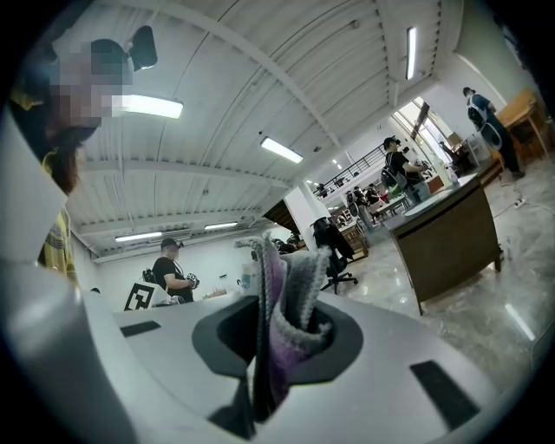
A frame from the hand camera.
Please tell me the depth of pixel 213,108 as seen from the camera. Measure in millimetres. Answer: It's 1264 mm away.
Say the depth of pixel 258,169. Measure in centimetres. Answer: About 293.8 cm.
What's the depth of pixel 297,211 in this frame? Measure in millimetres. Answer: That's 4449 mm.
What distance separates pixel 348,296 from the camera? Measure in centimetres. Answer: Roughly 149.5 cm from the viewpoint.
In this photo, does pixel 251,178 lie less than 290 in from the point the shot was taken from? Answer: Yes.
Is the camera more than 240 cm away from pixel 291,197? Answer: Yes.
